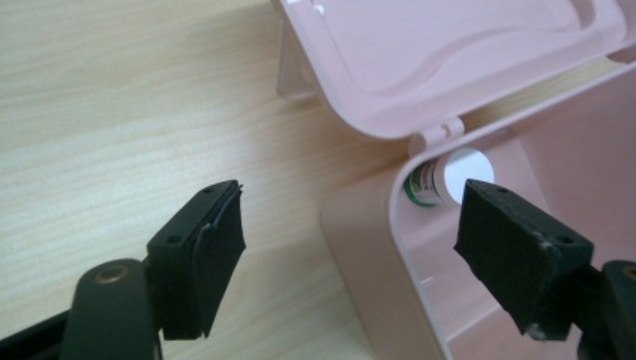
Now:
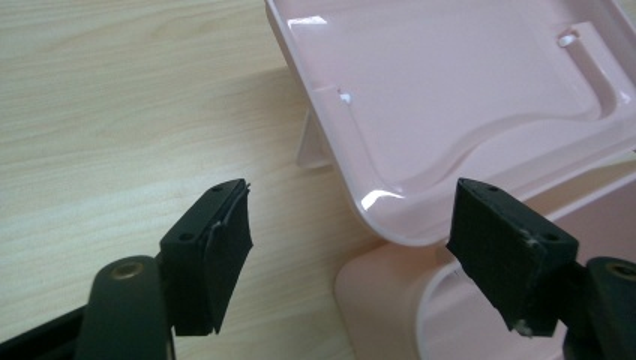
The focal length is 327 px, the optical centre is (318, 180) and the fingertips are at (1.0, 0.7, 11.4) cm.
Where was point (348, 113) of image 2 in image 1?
[323, 25]
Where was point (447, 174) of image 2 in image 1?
[422, 82]
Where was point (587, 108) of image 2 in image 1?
[568, 21]
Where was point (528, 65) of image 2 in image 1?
out of view
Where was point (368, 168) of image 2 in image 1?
[345, 78]
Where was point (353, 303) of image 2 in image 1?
[338, 225]
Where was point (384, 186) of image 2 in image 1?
[362, 94]
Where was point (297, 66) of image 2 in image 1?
out of view
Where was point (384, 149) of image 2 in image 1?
[360, 59]
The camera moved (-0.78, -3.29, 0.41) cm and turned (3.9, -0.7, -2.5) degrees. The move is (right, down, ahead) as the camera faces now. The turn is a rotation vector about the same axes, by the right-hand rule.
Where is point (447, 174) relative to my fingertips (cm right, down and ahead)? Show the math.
Match in image 1: (422, 82)
Lens distortion: small
Without the rotation = (422, 82) rotated by (-3.9, 0.7, 2.5) degrees = (428, 110)
Disparity in y = 110 − 174 = -64 px
Pixels from centre = 110 − 180 = -70 px
Depth = (focal length × move down − pixels from centre × move ahead) ÷ disparity = (327 × (-3.29) − (-70) × 0.41) ÷ (-64) = (-1075.83 − (-28.7)) ÷ (-64) = -1047.13 ÷ (-64) = 16.4 cm
Right of the camera = (x − centre x) × depth ÷ focal length = (447 − 318) × 16.4 ÷ 327 = 6.5 cm
Down from the camera = (y − centre y) × depth ÷ focal length = (174 − 180) × 16.4 ÷ 327 = -0.3 cm
Offset = (right, down, depth) − fingertips = (6.5, -0.3, 16.4) − (1.0, 0.7, 11.4) = (5.5, -1.0, 5.0) cm
Between the fingers? no
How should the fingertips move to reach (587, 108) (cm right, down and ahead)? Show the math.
Match in image 1: (568, 21)
Lens distortion: small
Without the rotation = (568, 21) rotated by (-3.9, 0.7, 2.5) degrees = (573, 57)
Disparity in y = 57 − 108 = -51 px
Pixels from centre = 57 − 180 = -123 px
Depth = (focal length × move down − pixels from centre × move ahead) ÷ disparity = (327 × (-3.29) − (-123) × 0.41) ÷ (-51) = (-1075.83 − (-50.43)) ÷ (-51) = -1025.4 ÷ (-51) = 20.1 cm
Right of the camera ≈ 16.7 cm
Down from the camera ≈ -4.5 cm
Offset = (right, down, depth) − fingertips = (16.7, -4.5, 20.1) − (1.0, 0.7, 11.4) = (15.7, -5.2, 8.7) cm
Between the fingers? no
